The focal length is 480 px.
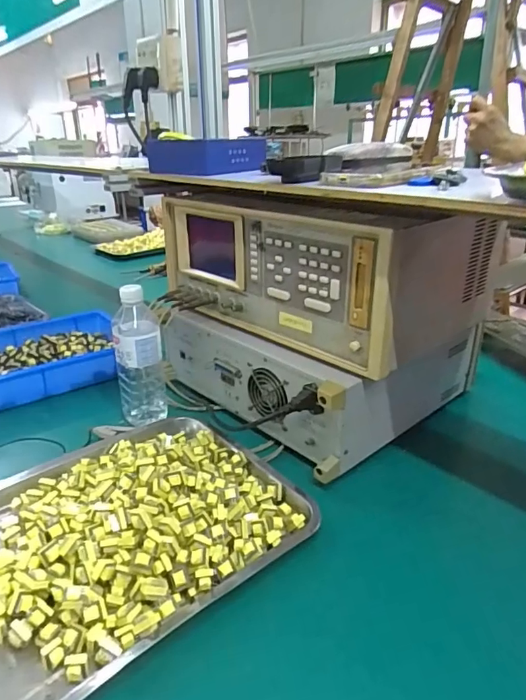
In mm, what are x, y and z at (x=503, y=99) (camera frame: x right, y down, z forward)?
(799, -834, 1598)

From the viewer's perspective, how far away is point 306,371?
606 mm

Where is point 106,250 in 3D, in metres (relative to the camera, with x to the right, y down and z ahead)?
(-0.607, -0.386, 1.861)

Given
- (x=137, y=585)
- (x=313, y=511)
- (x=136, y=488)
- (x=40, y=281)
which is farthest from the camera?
(x=40, y=281)

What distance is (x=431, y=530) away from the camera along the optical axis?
0.54 metres

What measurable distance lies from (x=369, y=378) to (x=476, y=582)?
0.23 m

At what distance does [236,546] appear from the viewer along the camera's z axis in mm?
501

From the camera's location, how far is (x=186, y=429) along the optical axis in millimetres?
689

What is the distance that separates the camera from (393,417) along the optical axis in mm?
662

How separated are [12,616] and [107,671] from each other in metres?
0.10

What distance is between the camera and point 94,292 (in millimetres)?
1489

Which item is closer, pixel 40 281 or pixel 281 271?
pixel 281 271

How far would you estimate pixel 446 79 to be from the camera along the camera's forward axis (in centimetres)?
207.6

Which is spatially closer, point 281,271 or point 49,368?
point 281,271

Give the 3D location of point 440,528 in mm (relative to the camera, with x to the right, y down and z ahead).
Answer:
(197, 198, 541)

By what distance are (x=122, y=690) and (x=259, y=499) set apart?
0.22 meters

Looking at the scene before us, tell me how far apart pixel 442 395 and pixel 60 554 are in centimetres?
56.6

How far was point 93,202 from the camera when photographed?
7.645 ft

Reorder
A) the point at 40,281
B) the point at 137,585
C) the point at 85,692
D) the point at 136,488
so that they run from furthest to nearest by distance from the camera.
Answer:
the point at 40,281 → the point at 136,488 → the point at 137,585 → the point at 85,692

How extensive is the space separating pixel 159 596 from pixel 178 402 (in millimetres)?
384

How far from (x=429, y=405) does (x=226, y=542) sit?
1.282 ft

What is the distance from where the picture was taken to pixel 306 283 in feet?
1.96

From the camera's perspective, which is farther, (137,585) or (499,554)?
(499,554)
